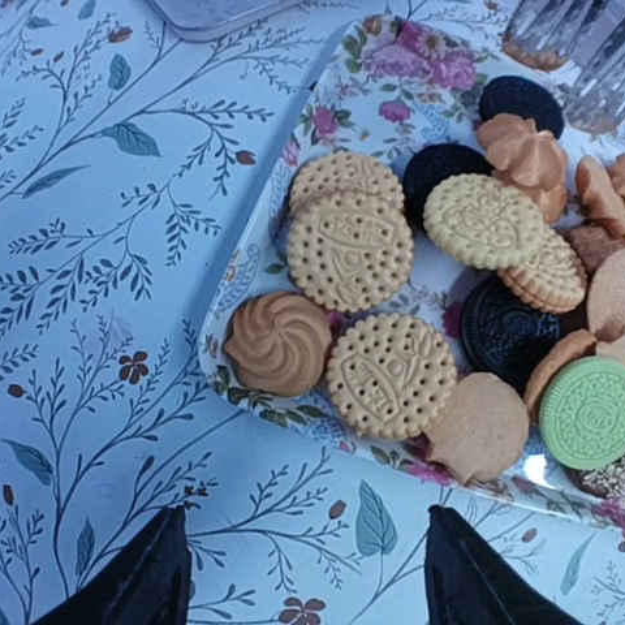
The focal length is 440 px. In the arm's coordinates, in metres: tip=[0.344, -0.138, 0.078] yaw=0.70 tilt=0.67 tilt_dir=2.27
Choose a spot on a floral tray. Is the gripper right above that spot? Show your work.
Floral tray: pixel (401, 83)
Spot straight below the gripper: (308, 480)
Offset right in the image: about 0.048 m
Offset up in the image: about 0.188 m
Image right, in the arm's axes = (cos(yaw), sin(yaw)) = (cos(0.70), sin(0.70)) = (0.765, 0.644)
Image up, in the arm's axes = (-sin(yaw), cos(yaw)) = (-0.644, 0.765)
Move = offset right * image right + offset up * image up = 0.048 * (0.765, 0.644) + 0.188 * (-0.644, 0.765) = (-0.084, 0.175) m
New position = tip + move = (0.344, -0.138) + (-0.084, 0.175) = (0.260, 0.037) m
Length of the move = sqrt((-0.084)^2 + 0.175^2) = 0.194 m
Lined up (within 0.02 m)? 0.194 >= 0.02, so no
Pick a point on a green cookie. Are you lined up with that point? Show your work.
Green cookie: pixel (591, 416)
Spot straight below the gripper: (308, 480)
Offset right in the image: about 0.106 m
Offset up in the image: about 0.020 m
Image right, in the arm's axes = (cos(yaw), sin(yaw)) = (cos(0.70), sin(0.70)) = (0.765, 0.644)
Image up, in the arm's axes = (-sin(yaw), cos(yaw)) = (-0.644, 0.765)
Move = offset right * image right + offset up * image up = 0.106 * (0.765, 0.644) + 0.020 * (-0.644, 0.765) = (0.068, 0.084) m
New position = tip + move = (0.344, -0.138) + (0.068, 0.084) = (0.412, -0.054) m
Length of the move = sqrt(0.068^2 + 0.084^2) = 0.108 m
Lined up (within 0.02 m)? 0.108 >= 0.02, so no
